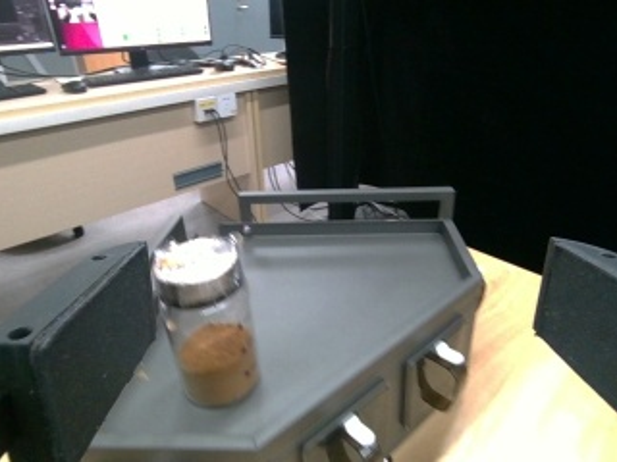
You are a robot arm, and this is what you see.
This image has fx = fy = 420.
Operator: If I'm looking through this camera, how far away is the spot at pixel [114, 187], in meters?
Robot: About 1.567m.
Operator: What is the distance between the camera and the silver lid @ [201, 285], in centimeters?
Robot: About 24.6cm.
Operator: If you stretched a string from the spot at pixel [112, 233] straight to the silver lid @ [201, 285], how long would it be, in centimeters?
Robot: About 215.4cm.
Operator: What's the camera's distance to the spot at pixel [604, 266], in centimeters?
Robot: About 8.3cm.
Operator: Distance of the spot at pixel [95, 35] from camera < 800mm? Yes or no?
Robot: No.
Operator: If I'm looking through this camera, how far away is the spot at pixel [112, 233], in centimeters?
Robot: About 217.1cm.
